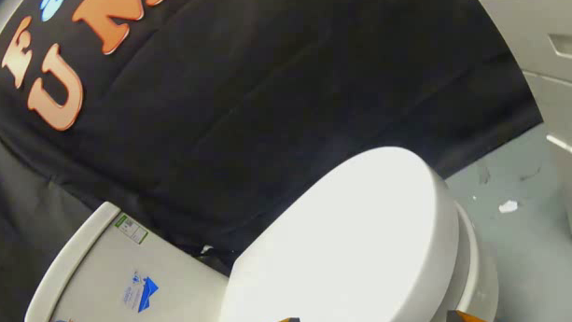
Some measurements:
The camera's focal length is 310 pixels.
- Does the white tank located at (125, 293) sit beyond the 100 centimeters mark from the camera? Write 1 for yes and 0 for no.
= 0
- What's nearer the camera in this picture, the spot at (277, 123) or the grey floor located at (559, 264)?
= grey floor located at (559, 264)
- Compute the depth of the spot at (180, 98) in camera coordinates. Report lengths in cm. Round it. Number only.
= 94
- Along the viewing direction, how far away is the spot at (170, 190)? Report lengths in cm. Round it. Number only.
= 113
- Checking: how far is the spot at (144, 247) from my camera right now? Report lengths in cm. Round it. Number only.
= 55
